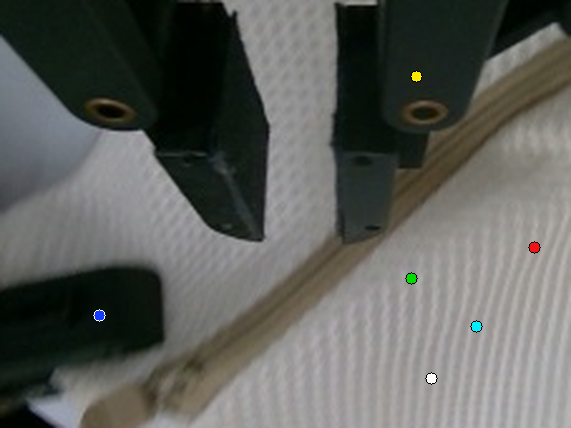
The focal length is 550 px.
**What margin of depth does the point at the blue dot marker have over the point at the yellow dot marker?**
Around 77 mm, I think.

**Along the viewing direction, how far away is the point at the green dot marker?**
Roughly 147 mm.

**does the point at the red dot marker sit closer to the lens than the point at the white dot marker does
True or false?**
True.

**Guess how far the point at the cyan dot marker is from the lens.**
Approximately 154 mm.

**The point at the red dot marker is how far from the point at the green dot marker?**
Just about 33 mm.

